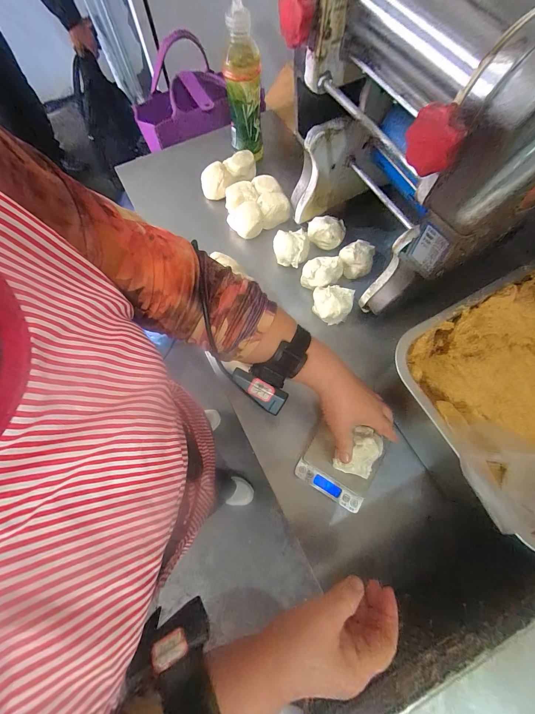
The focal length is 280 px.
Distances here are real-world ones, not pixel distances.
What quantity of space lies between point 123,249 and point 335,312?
0.340 metres

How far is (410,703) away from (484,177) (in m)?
0.445

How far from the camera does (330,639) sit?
0.234m

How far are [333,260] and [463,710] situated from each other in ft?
1.808

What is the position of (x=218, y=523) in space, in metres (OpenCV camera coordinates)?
(-0.204, 0.685, 1.146)

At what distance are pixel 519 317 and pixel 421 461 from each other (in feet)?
0.764

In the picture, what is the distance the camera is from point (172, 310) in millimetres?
278

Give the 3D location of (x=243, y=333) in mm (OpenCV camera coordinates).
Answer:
(-25, -24, 286)

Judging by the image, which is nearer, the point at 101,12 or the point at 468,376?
the point at 468,376

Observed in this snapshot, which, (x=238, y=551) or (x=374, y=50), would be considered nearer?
(x=374, y=50)

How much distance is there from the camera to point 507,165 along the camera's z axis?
0.729 ft

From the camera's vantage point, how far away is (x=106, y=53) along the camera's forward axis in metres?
1.502

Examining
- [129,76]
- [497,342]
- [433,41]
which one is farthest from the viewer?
[129,76]

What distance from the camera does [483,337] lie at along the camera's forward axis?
0.338 m

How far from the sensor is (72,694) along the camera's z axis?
0.136 metres

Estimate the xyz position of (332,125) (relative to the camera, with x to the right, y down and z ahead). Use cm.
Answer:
(9.4, -33.4, 40.2)

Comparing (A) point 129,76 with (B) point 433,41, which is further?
(A) point 129,76

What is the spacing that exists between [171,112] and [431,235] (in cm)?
71.1

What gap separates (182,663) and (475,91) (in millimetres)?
519

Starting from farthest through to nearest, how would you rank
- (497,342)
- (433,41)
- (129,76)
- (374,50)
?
1. (129,76)
2. (497,342)
3. (374,50)
4. (433,41)

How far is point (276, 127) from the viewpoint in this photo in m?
0.643

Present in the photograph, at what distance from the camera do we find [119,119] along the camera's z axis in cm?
137.6

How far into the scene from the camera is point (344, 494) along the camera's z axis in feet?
1.328
